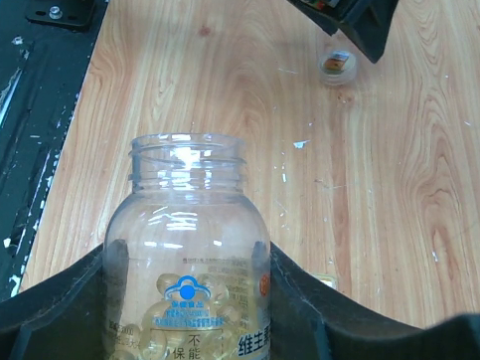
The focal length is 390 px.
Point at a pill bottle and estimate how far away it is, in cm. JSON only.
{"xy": [186, 328], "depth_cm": 9.3}
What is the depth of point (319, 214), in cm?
35.5
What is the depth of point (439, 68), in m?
0.442
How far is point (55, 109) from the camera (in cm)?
37.8
